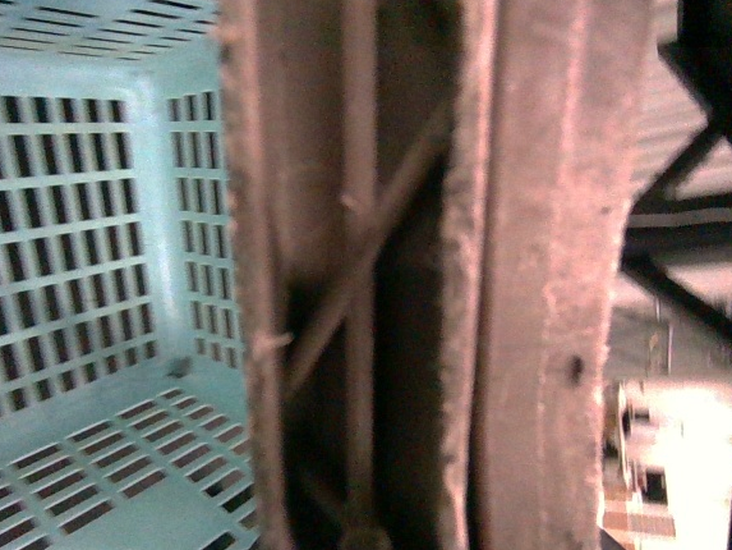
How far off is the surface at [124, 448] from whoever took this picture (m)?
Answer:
~0.292 metres
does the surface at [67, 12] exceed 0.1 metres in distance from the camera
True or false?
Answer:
true
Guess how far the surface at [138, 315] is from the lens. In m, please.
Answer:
~0.326 metres
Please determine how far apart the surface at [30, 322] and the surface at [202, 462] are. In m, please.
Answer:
~0.124 metres
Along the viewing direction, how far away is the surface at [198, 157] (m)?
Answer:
~0.312 metres
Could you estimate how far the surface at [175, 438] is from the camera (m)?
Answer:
~0.301 metres
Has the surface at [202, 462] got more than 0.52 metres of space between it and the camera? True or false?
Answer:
false
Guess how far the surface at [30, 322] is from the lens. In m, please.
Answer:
~0.281 metres
